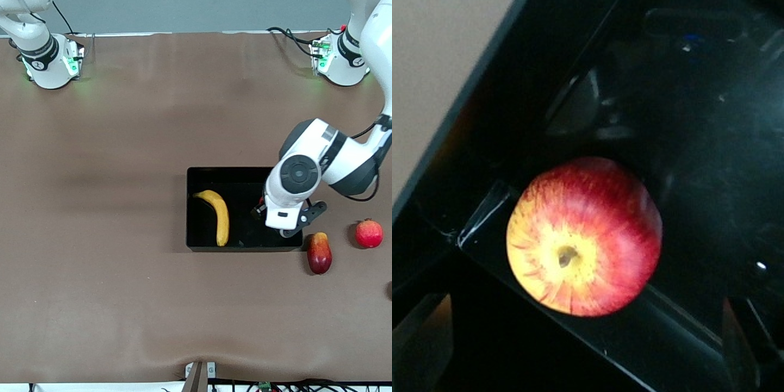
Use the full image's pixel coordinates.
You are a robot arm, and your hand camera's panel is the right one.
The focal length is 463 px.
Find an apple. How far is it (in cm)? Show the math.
Pixel: (584, 235)
Edges: (541, 303), (628, 173)
Apparent size = √((628 - 541)² + (303 - 173)²) = 156 px
Physical size ≈ 7.2 cm
Depth = focal length × physical size / apparent size = 463 × 7.2 / 156 = 21.4 cm
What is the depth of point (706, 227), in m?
0.257
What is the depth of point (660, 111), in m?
0.245
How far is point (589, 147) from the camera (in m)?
0.258
